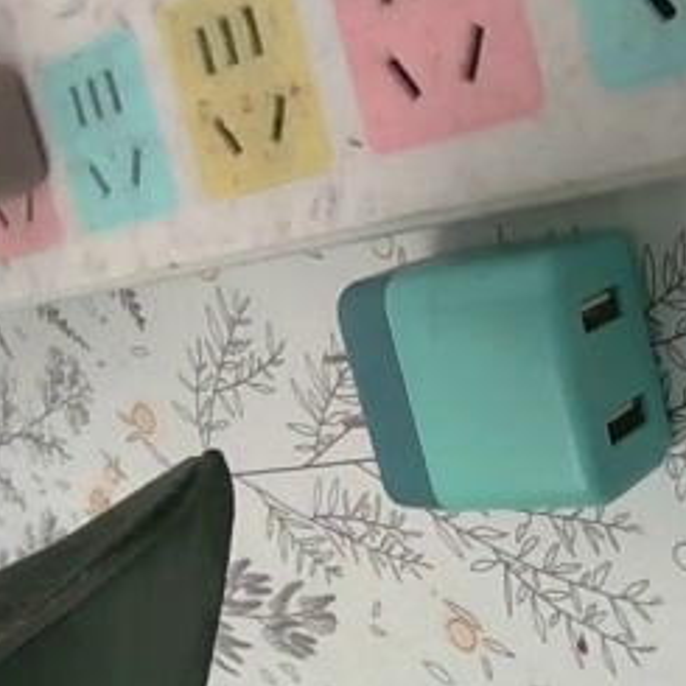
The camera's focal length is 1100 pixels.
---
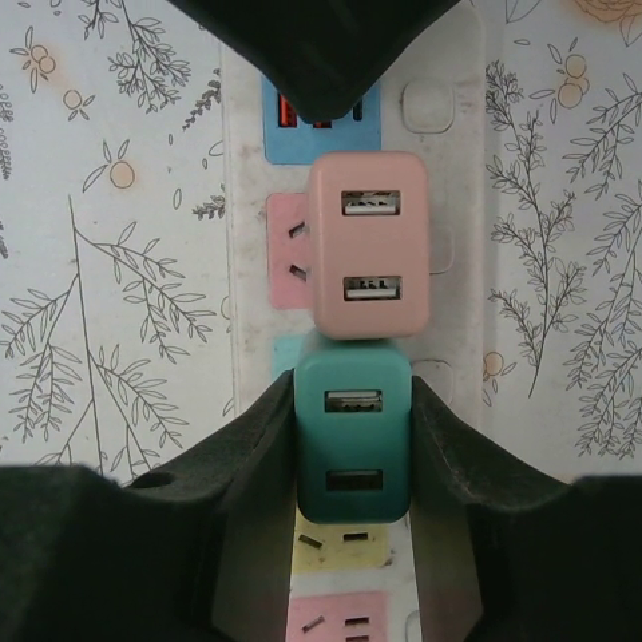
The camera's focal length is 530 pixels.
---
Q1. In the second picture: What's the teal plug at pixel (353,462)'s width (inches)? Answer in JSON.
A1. {"estimate_in": 1.0}

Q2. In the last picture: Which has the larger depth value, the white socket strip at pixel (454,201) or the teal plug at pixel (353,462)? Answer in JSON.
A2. {"estimate": "white socket strip"}

